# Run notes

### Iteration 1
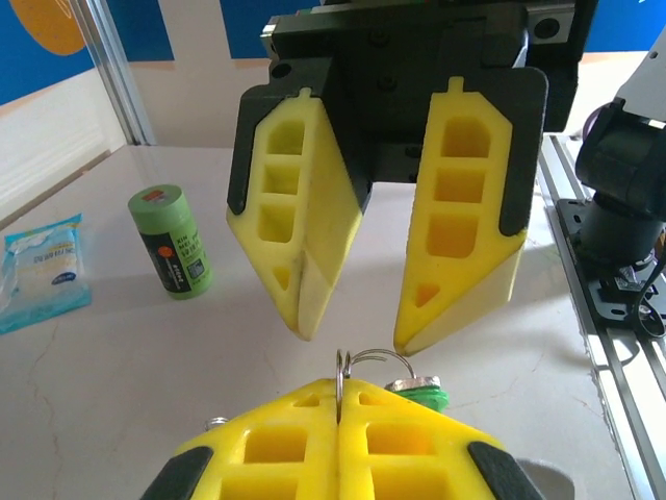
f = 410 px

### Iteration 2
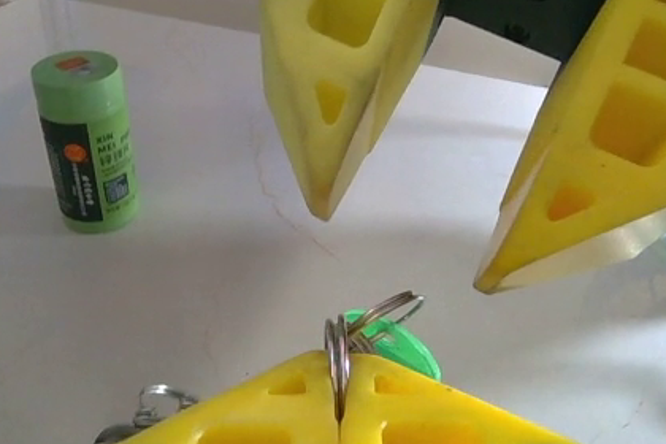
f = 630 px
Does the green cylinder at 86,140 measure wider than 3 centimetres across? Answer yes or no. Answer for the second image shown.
Yes
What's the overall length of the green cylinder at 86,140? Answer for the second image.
Around 11.4 centimetres, longest side.
